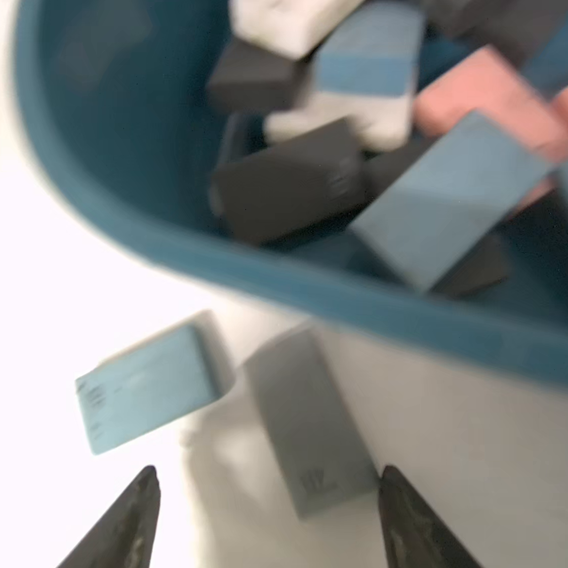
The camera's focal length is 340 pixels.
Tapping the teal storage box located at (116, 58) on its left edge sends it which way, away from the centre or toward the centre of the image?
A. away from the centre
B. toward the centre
B
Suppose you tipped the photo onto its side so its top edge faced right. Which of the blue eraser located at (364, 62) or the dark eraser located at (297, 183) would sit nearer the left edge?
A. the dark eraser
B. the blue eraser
A
